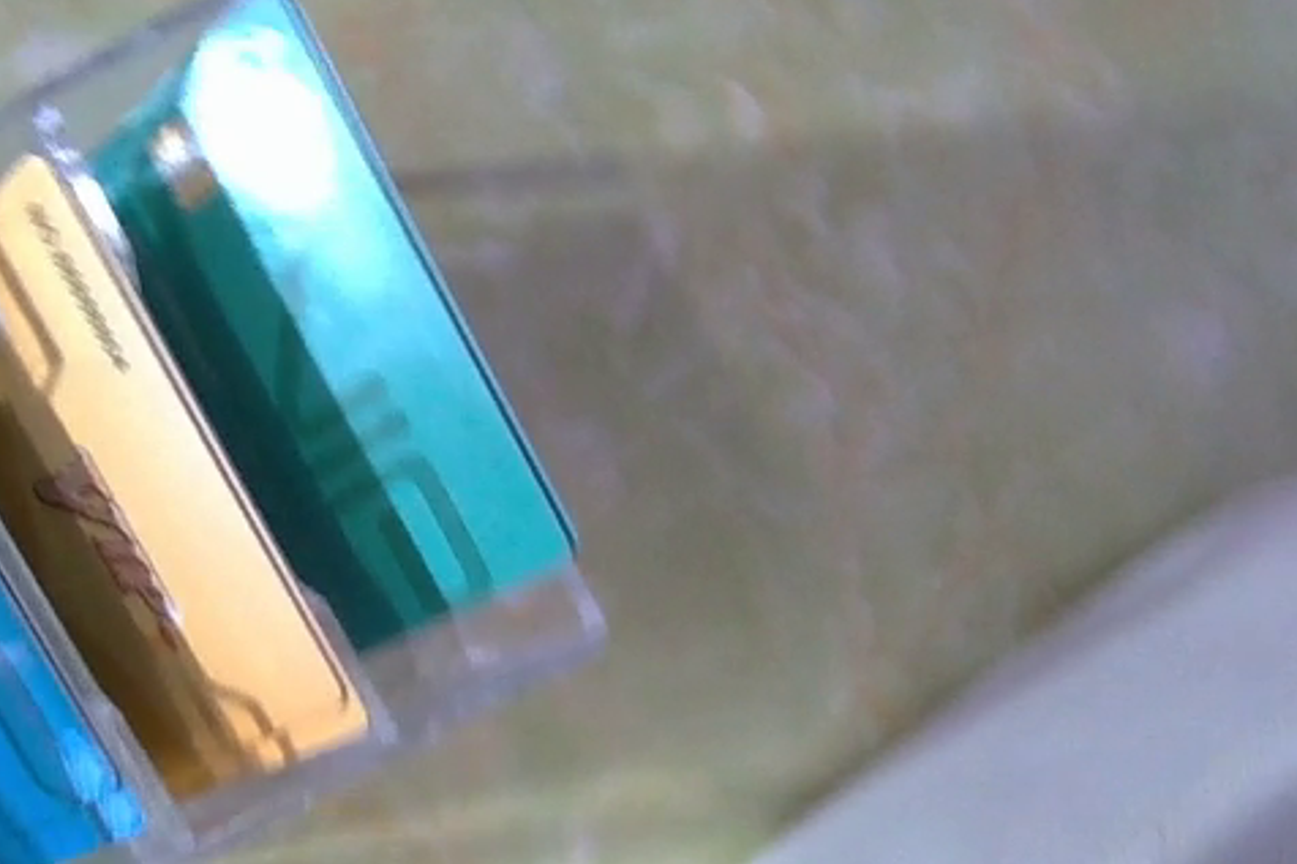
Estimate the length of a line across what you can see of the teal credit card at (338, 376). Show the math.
True size ≈ 8.4 cm
Opposite edges: (180, 72), (460, 609)
Size in pixels = √((460 − 180)² + (609 − 72)²) = 606 px
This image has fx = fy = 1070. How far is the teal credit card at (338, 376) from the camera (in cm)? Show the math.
Distance = focal length × true size ÷ size in pixels = 1070 × 8.4 ÷ 606 = 14.8 cm
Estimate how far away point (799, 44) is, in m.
0.224
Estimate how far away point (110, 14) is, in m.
0.196
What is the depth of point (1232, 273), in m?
0.247
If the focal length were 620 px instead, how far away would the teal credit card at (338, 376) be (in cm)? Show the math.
Distance = focal length × true size ÷ size in pixels = 620 × 8.4 ÷ 606 = 8.6 cm
